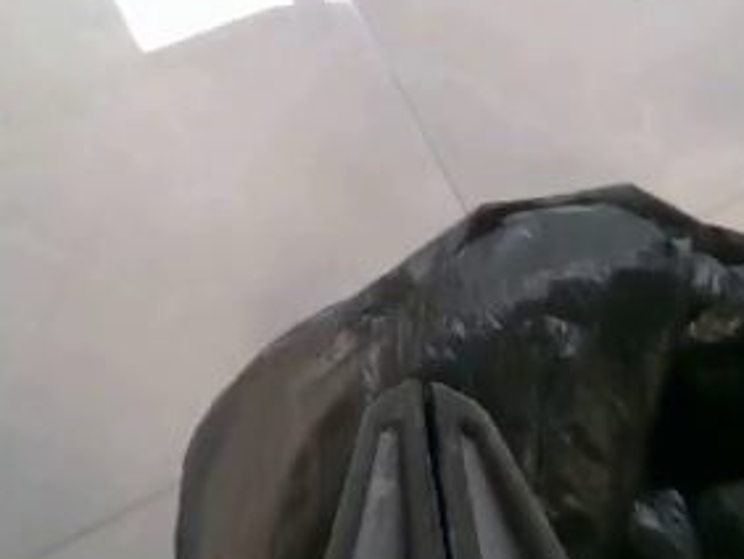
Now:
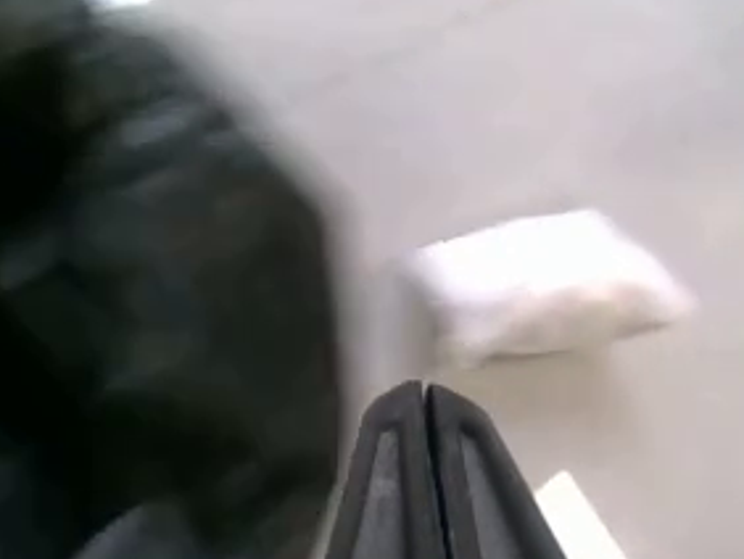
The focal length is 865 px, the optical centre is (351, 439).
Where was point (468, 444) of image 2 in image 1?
on the gripper
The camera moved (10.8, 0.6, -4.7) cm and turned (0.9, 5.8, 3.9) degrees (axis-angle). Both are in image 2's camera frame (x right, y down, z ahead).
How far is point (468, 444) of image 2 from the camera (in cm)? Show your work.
Same point in image 1: it moves with the camera, so can't triangulate
Estimated depth: about 10.8 cm
